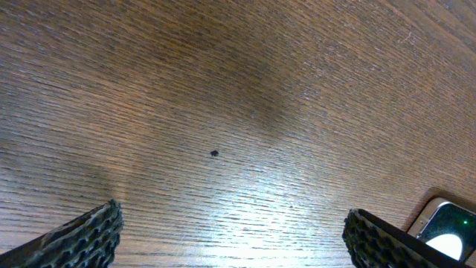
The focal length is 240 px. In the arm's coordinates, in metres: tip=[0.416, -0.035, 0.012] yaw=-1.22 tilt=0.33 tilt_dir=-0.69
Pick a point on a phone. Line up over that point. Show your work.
Phone: at (443, 226)
Where the gripper would land: (223, 191)
Error right in the image ≈ 0.156 m
Error up in the image ≈ -0.050 m
Image right, in the arm's axes = (cos(yaw), sin(yaw)) = (cos(-1.22), sin(-1.22)) = (0.344, -0.939)
Image up, in the arm's axes = (-sin(yaw), cos(yaw)) = (0.939, 0.344)
Move = error right × image right + error up × image up = 0.156 × (0.344, -0.939) + (-0.050) × (0.939, 0.344) = (0.007, -0.164) m
Target = tip + move = (0.416, -0.035) + (0.007, -0.164) = (0.423, -0.199) m
Length of the move = √(0.007² + (-0.164)²) = 0.164 m
Already lined up (within 0.02 m)? 0.164 ≥ 0.02, so no
